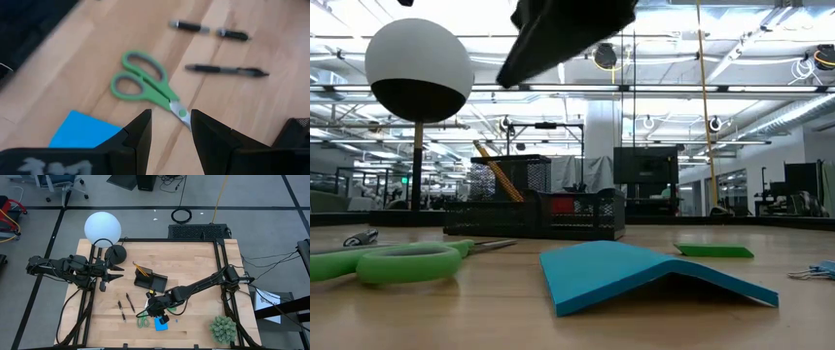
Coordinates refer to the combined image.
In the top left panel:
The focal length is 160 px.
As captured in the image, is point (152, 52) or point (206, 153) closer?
point (206, 153)

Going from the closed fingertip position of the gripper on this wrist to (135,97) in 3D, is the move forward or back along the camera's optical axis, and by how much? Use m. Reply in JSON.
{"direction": "forward", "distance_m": 0.104}

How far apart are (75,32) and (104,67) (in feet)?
0.231

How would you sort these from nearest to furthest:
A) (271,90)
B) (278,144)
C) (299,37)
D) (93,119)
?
(93,119) → (278,144) → (271,90) → (299,37)

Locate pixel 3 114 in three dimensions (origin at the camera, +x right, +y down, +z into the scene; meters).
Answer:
(-0.189, 0.033, 0.192)

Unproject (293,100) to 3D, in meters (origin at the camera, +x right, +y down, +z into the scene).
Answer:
(0.226, 0.021, 0.254)

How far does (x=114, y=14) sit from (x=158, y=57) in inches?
3.93

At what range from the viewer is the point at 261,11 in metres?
0.293

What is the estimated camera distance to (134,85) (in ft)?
0.735

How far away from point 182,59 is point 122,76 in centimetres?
9.7

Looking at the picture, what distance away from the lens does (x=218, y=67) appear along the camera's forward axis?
9.54 inches

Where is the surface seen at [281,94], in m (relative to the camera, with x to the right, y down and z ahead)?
(0.206, 0.011, 0.254)

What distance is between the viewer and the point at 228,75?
0.816 feet

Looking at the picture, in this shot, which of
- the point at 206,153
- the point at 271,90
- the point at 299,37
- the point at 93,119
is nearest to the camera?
the point at 206,153

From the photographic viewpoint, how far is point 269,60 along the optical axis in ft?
0.877

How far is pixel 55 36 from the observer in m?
0.227

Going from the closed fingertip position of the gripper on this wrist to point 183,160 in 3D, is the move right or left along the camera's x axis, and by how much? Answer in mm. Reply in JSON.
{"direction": "right", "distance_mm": 26}

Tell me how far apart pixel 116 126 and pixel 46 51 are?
147mm

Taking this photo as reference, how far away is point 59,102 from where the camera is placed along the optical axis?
0.205m

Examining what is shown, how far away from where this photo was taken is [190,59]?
24.7 cm

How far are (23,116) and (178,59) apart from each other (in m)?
0.223

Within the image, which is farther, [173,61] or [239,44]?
[239,44]

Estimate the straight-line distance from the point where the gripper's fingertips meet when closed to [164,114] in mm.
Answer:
112

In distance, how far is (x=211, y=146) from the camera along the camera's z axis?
2.89 inches

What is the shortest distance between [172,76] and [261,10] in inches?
8.81

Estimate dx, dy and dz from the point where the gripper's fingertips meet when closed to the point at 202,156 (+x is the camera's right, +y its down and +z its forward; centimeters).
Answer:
(1.5, 1.9, -2.4)
